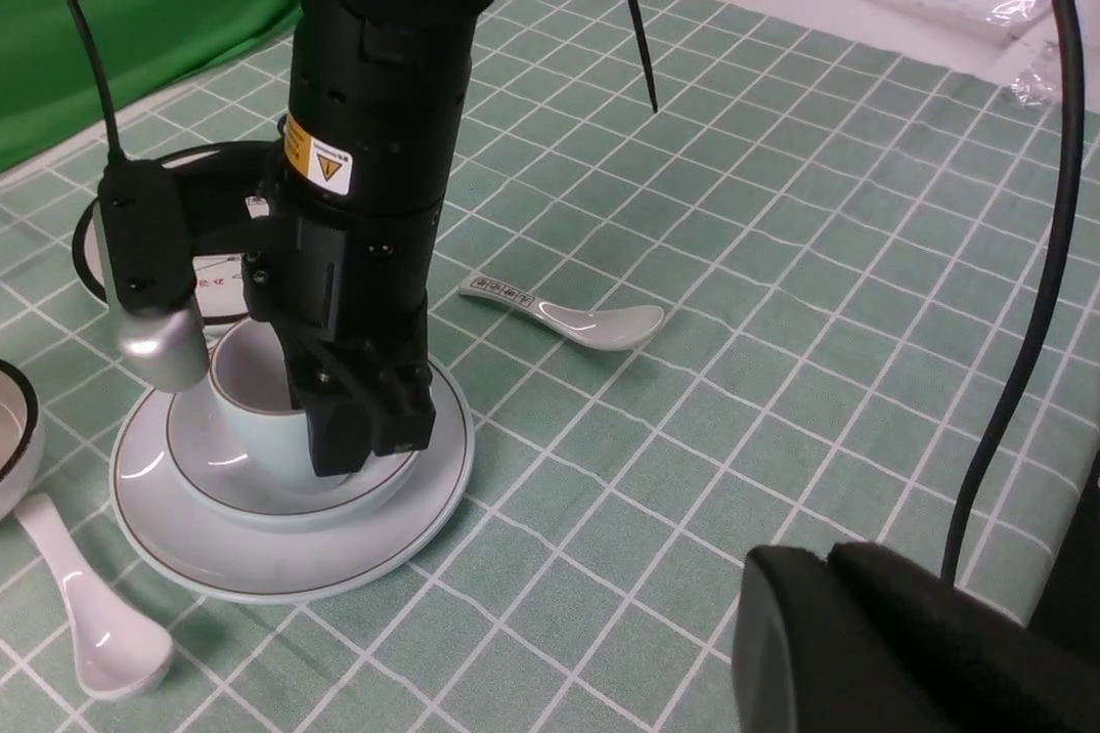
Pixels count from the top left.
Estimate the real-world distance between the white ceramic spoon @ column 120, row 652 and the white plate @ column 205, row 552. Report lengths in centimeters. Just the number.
5.6
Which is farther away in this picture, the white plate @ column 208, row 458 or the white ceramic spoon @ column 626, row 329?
white ceramic spoon
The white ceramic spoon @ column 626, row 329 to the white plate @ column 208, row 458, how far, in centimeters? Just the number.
24.1
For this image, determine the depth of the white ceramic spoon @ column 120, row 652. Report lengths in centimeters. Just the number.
40.5
